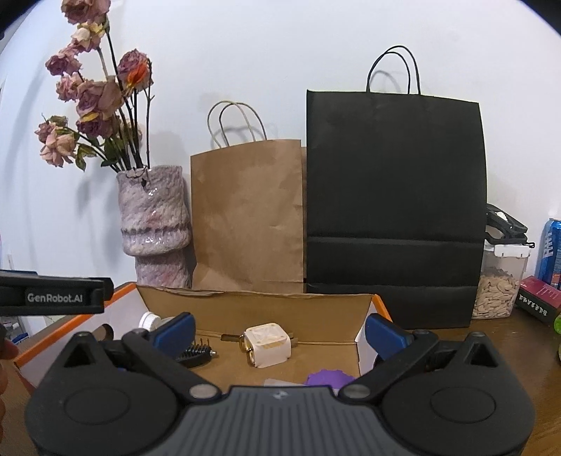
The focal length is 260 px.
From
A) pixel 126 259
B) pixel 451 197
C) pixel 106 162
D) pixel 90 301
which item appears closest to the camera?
pixel 90 301

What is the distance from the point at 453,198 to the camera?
27.8cm

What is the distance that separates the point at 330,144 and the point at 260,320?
0.780ft

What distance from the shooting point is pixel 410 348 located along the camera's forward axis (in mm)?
76

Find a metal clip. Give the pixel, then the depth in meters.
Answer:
(268, 345), 0.265 meters

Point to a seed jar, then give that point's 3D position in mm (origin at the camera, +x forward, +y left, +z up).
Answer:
(499, 280), at (293, -333, -42)

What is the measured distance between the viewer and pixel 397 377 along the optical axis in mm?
61

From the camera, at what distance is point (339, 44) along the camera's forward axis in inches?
13.54

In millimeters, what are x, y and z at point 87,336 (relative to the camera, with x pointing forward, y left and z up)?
(72, 71, -30)

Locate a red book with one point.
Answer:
(540, 298)

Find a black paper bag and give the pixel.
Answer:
(394,207)

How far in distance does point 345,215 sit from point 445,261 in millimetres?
151

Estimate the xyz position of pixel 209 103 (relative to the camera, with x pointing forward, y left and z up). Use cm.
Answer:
(42.5, 13.9, 28.6)

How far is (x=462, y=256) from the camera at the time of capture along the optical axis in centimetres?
29.0

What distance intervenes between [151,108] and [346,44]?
0.416 meters

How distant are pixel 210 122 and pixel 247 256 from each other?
26.7 cm

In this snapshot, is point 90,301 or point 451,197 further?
point 451,197

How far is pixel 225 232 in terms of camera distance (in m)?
0.411

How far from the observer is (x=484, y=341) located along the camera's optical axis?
2.80 inches

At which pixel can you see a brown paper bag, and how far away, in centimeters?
(247,214), 39.3 centimeters

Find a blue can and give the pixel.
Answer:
[552,252]

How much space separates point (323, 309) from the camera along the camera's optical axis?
29.7 centimetres

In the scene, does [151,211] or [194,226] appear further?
[194,226]
